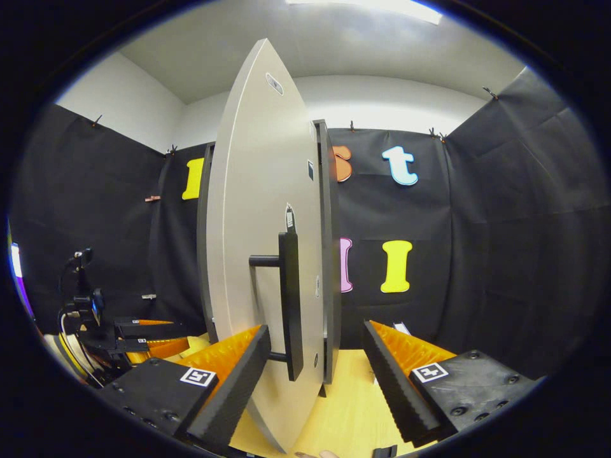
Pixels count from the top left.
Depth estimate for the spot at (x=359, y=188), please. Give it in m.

1.014 metres

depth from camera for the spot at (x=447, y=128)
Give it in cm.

106.7 centimetres

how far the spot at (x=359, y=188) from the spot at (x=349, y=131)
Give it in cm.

42.7 centimetres

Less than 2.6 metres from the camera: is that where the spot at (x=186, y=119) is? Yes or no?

Yes

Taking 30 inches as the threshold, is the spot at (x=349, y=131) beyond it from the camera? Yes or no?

Yes

